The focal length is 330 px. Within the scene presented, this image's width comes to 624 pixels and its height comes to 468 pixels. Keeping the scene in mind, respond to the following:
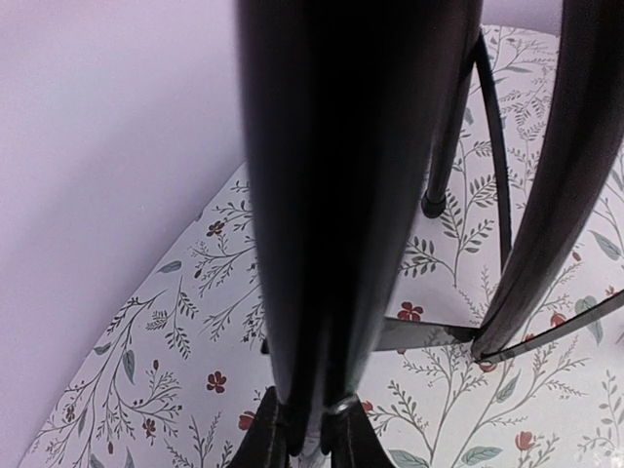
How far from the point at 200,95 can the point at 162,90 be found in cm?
4.4

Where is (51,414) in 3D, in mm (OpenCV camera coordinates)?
(-261, 188, 229)

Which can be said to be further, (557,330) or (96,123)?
(96,123)

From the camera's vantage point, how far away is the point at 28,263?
209 millimetres

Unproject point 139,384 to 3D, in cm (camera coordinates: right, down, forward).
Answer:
(-13.9, 12.7, 22.8)

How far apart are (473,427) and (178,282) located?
0.256 m

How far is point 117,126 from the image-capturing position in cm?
24.7

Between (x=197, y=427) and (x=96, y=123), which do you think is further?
(x=96, y=123)

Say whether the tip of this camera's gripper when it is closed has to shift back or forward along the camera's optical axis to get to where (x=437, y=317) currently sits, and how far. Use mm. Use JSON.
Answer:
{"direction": "forward", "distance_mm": 102}

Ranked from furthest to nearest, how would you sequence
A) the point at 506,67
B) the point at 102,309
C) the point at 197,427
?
the point at 506,67 > the point at 102,309 > the point at 197,427

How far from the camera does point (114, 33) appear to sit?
21.3 cm

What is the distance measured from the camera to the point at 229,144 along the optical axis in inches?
13.94

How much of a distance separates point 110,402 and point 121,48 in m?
0.303

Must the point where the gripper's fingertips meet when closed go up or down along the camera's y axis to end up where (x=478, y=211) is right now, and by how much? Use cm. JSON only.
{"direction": "up", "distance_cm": 6.6}

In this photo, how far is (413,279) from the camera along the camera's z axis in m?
0.217

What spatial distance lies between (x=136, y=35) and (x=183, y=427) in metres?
0.318

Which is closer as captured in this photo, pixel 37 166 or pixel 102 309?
pixel 37 166

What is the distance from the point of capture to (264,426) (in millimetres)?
66

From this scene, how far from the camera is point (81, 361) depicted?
26.4 centimetres

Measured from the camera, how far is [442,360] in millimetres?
178

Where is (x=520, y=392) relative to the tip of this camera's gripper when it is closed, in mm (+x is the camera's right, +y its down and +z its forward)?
(122, 42, 56)

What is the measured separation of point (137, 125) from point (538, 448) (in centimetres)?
38.0

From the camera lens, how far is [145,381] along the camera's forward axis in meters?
0.229

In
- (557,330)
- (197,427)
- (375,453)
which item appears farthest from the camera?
(197,427)

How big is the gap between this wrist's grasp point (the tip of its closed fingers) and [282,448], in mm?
35

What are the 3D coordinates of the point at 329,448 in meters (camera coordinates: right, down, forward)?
(0.004, 0.049, 0.063)

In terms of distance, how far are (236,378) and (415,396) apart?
0.394 feet
